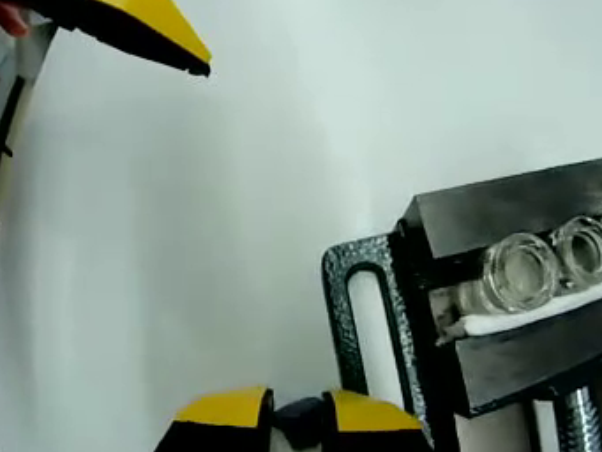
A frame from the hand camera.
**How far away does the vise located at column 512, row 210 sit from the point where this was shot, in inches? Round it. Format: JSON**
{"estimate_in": 4}

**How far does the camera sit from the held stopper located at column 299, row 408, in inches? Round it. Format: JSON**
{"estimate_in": 5}

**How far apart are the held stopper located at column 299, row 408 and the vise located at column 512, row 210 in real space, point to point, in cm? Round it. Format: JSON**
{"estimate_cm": 9}

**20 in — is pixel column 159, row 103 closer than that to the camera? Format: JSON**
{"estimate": true}

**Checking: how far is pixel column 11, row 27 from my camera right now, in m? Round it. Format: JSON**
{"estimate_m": 0.12}

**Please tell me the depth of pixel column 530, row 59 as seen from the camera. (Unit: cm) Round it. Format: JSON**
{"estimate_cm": 17}

